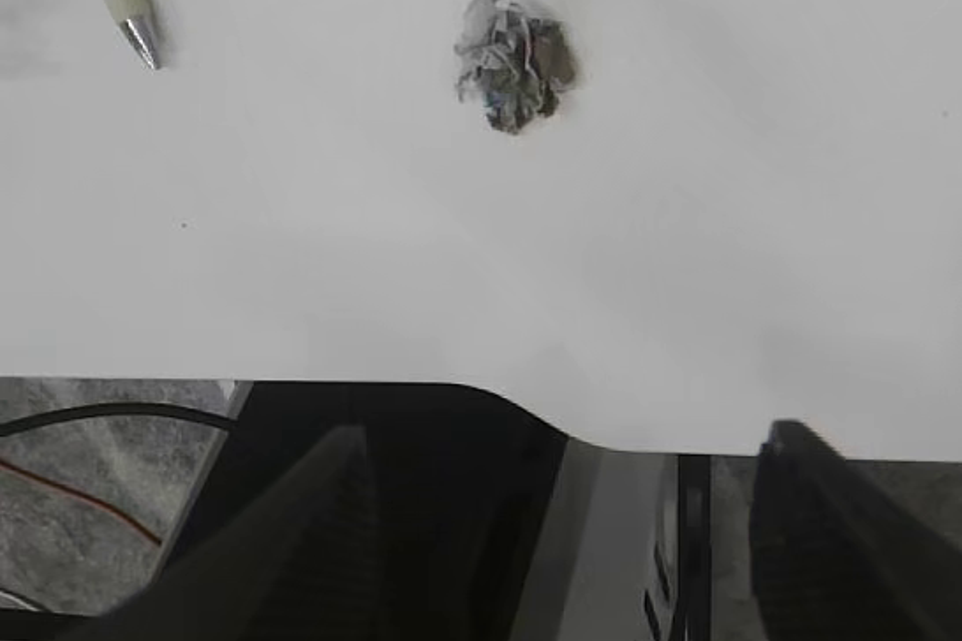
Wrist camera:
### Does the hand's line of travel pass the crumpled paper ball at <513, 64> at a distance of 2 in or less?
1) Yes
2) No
1

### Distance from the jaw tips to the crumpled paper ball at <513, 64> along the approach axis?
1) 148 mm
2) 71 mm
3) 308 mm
1

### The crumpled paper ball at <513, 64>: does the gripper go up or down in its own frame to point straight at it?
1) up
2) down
1

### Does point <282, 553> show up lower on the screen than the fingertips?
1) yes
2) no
1

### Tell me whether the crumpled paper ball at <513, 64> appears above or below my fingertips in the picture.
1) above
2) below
1

